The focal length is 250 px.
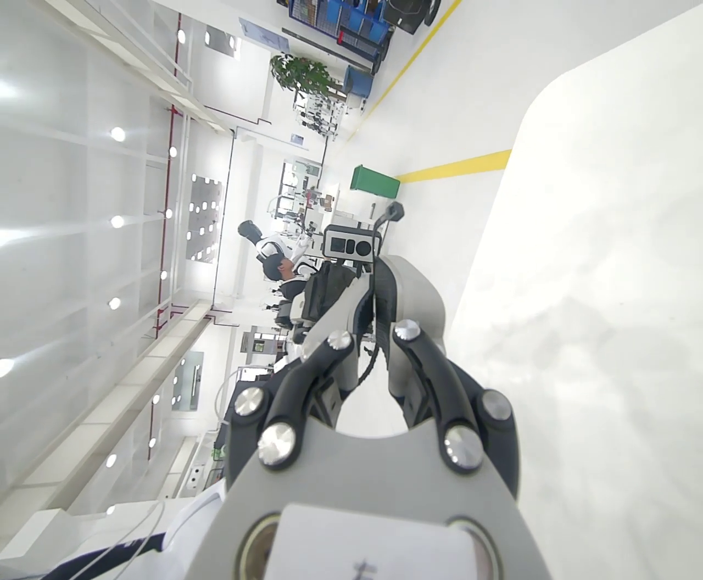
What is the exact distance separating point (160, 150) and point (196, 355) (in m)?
5.114

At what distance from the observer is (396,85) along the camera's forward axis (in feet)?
10.934

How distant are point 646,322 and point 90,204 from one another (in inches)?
252.09

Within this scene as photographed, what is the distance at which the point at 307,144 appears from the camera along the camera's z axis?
693.0 centimetres

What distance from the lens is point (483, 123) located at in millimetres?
1503

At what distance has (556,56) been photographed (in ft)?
3.653

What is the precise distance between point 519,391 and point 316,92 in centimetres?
647.7

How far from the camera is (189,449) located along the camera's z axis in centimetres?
587.4

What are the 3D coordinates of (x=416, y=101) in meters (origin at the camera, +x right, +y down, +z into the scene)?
(0.463, -1.783, 2.562)

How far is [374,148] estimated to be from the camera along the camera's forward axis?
374.3cm

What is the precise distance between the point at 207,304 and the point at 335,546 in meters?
8.496

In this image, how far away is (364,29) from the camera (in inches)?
156.66

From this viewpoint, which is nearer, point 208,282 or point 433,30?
point 433,30

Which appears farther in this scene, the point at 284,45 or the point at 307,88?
the point at 307,88

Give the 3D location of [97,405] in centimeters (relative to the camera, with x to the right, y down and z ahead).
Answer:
(-500.7, 244.8, 444.2)

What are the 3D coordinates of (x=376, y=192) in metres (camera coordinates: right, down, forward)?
(0.042, -0.827, 2.577)

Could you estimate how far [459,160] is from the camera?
1654mm

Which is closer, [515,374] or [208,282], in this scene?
[515,374]

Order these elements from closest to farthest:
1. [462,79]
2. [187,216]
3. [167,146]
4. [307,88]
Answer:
[462,79] < [307,88] < [167,146] < [187,216]

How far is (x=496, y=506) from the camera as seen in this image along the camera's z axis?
49 mm

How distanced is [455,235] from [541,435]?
139.0cm

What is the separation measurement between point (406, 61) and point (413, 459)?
4.107 metres

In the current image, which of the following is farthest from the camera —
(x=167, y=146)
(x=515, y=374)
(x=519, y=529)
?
(x=167, y=146)
